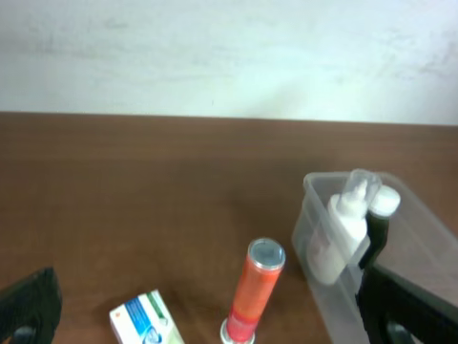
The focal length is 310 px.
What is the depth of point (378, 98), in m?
0.696
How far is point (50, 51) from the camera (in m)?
0.534
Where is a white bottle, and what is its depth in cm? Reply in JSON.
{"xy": [340, 242], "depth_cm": 30.3}
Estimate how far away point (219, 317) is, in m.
0.325
